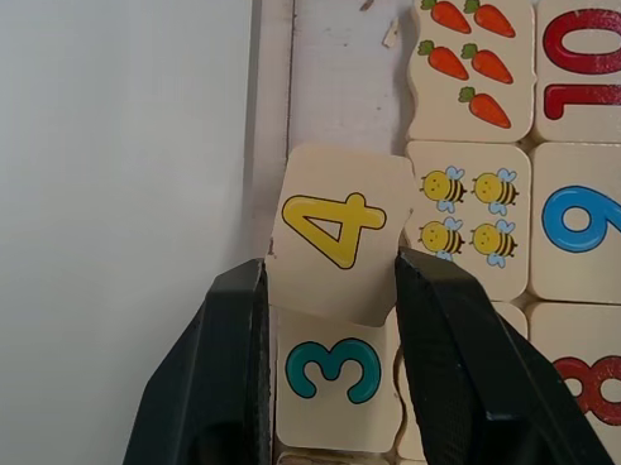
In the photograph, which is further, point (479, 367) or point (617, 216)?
point (617, 216)

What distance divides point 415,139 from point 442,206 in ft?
0.055

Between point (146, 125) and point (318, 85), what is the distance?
47 millimetres

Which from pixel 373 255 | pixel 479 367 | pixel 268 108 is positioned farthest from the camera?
pixel 268 108

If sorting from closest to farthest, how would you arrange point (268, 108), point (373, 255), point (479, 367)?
point (479, 367), point (373, 255), point (268, 108)

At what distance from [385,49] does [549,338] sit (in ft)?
0.253

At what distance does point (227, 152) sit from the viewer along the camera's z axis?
0.127 m

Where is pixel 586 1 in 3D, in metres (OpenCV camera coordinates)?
(0.064, -0.054, 0.117)

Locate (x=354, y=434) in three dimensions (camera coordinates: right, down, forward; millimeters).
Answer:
(10, 45, 113)

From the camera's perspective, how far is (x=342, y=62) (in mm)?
124

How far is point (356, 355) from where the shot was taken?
114mm

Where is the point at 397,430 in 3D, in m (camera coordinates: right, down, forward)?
(0.019, 0.044, 0.114)

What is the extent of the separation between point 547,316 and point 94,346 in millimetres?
110

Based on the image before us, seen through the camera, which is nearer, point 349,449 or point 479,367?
point 479,367

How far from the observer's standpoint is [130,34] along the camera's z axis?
131mm

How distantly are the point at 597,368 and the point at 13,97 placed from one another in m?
0.161

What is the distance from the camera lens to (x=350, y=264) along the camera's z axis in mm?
99

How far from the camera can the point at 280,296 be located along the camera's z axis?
0.100 meters

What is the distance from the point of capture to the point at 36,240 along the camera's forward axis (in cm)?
13.0

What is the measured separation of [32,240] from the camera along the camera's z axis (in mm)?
130

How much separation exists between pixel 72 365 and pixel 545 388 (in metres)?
0.112

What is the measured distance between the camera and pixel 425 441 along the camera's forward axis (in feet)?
0.287

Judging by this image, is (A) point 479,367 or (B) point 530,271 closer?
(A) point 479,367
